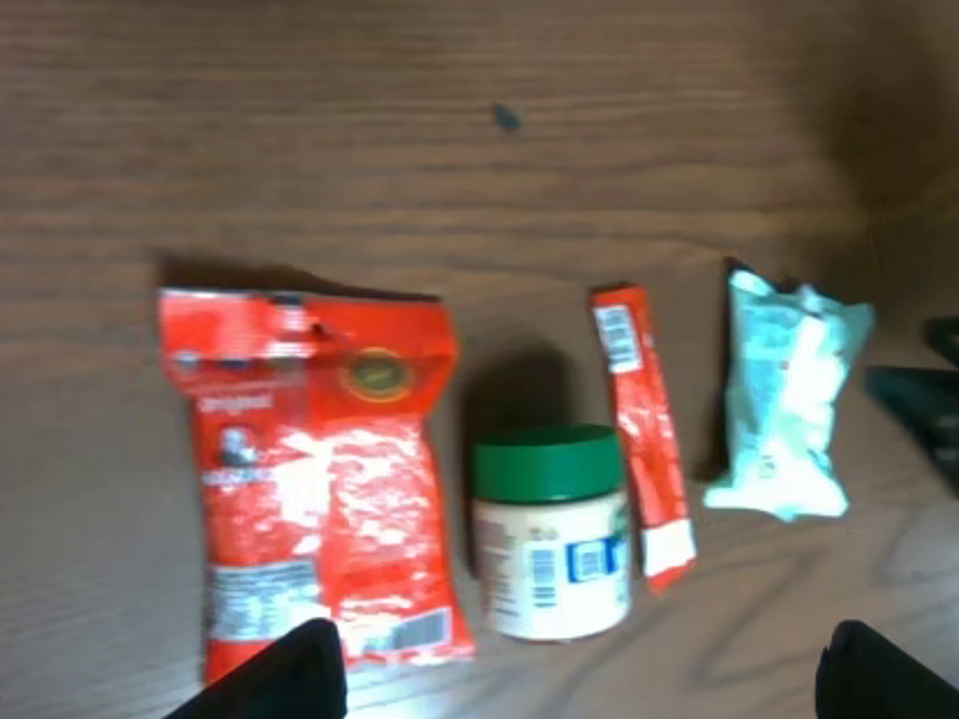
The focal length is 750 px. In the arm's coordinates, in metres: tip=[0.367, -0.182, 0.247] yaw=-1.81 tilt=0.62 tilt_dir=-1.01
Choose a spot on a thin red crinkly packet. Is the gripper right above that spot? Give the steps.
Thin red crinkly packet: pixel (310, 373)
Going straight down, the gripper lands at: (322, 466)
Error right in the picture ≈ -0.004 m
Error up in the picture ≈ 0.036 m
Picture right, in the arm's axes = (cos(yaw), sin(yaw)) = (cos(-1.81), sin(-1.81)) = (-0.237, -0.972)
Picture up, in the arm's axes = (-sin(yaw), cos(yaw)) = (0.972, -0.237)
Move = error right * picture right + error up * picture up = -0.004 * (-0.237, -0.972) + 0.036 * (0.972, -0.237) = (0.036, -0.005) m
Goal = tip + move = (0.367, -0.182) + (0.036, -0.005) = (0.403, -0.187) m
Length of the move = sqrt(0.036^2 + (-0.005)^2) = 0.036 m
Lined up (within 0.02 m)? 0.036 >= 0.02, so no
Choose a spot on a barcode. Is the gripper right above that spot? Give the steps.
Barcode: pixel (613, 322)
Going straight down, the gripper lands at: (322, 466)
Error right in the picture ≈ 0.142 m
Error up in the picture ≈ 0.063 m
Picture right, in the arm's axes = (cos(yaw), sin(yaw)) = (cos(-1.81), sin(-1.81)) = (-0.237, -0.972)
Picture up, in the arm's axes = (-sin(yaw), cos(yaw)) = (0.972, -0.237)
Move = error right * picture right + error up * picture up = 0.142 * (-0.237, -0.972) + 0.063 * (0.972, -0.237) = (0.028, -0.153) m
Goal = tip + move = (0.367, -0.182) + (0.028, -0.153) = (0.395, -0.335) m
Length of the move = sqrt(0.028^2 + (-0.153)^2) = 0.156 m
Lined up (within 0.02 m)? 0.156 >= 0.02, so no
